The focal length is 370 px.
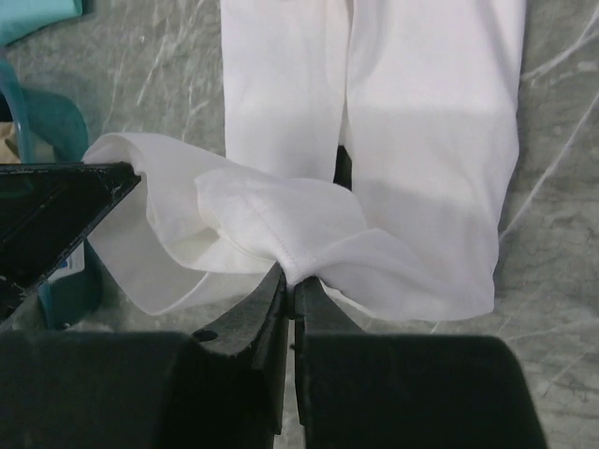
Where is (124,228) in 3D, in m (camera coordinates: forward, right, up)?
(0.218, -0.109, -0.004)

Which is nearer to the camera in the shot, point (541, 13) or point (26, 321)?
point (541, 13)

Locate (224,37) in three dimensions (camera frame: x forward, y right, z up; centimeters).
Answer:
(31.8, -7.2, 16.1)

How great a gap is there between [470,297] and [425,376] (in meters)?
0.219

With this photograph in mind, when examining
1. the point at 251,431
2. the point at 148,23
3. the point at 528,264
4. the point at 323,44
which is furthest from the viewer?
the point at 148,23

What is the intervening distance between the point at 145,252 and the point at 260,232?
0.361ft

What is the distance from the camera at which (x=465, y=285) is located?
9.07 inches

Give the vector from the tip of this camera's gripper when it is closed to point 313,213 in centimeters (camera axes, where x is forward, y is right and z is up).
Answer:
(1.3, 0.8, 2.2)

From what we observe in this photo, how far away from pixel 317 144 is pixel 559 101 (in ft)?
0.518

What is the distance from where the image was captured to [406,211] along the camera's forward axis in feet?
0.857

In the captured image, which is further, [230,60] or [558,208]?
[230,60]

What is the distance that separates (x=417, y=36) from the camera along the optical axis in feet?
0.772

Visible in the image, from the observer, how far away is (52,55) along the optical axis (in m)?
0.467

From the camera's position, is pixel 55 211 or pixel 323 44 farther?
pixel 323 44

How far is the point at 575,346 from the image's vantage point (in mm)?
221

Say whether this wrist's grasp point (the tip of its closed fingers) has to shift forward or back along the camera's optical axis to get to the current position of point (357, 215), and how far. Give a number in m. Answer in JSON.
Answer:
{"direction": "forward", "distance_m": 0.034}

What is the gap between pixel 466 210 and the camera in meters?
0.238

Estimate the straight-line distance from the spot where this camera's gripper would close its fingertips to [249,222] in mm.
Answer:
26

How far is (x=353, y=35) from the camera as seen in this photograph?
10.12 inches

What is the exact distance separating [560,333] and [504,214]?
8.0 centimetres

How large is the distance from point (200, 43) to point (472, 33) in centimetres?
23.2

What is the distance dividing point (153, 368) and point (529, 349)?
0.872 ft

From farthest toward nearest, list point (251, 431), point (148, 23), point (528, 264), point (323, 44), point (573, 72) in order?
point (148, 23) > point (323, 44) > point (528, 264) > point (573, 72) > point (251, 431)

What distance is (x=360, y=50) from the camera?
0.257 metres

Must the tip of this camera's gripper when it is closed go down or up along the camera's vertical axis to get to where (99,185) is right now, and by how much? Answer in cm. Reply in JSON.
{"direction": "up", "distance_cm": 3.8}

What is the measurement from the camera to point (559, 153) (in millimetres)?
207

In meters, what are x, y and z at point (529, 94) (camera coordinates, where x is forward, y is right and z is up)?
(0.210, 0.128, 0.074)
